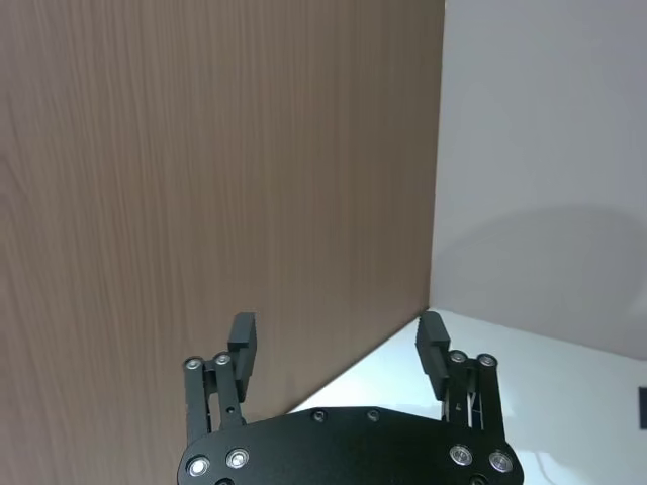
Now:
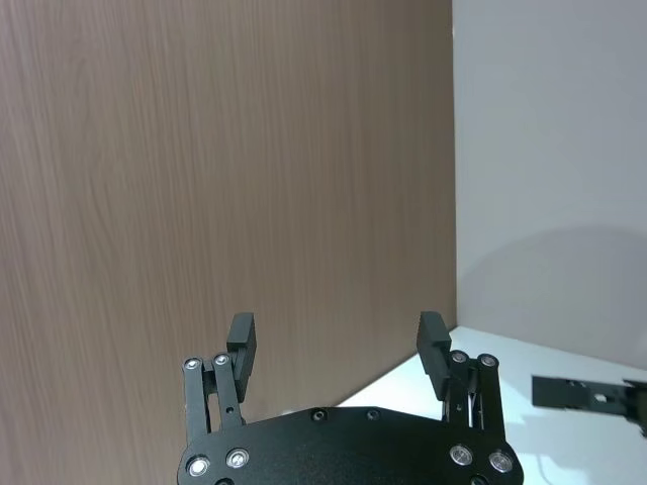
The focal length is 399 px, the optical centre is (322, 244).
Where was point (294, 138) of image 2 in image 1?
[273, 81]
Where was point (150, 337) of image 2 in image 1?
[81, 330]
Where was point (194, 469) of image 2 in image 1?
on the gripper
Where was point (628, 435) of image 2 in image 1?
[619, 425]
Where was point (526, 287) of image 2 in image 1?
[504, 269]
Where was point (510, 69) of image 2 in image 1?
[504, 30]
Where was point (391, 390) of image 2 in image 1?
[368, 380]
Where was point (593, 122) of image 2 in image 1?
[590, 94]
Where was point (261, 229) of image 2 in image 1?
[230, 192]
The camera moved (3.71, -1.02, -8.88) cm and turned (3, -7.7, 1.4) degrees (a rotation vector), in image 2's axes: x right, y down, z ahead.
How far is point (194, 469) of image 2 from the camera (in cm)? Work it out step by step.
Same point in image 1: it moves with the camera, so can't triangulate
Depth by eye ≈ 12.4 cm
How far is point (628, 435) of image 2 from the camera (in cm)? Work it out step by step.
Same point in image 1: (619, 425)
Lens distortion: small
Without the rotation = (619, 425) rotated by (-3, 7.7, -1.4) degrees = (728, 466)
Shift in x = 728 − 628 = 100 px
Pixels from centre = 728 − 322 = 406 px
Depth = (focal length × move right − pixels from centre × move ahead) ÷ shift = (399 × 3.71 − 406 × (-8.88)) ÷ 100 = (1480.29 − (-3605.28)) ÷ 100 = 5085.57 ÷ 100 = 50.9 cm
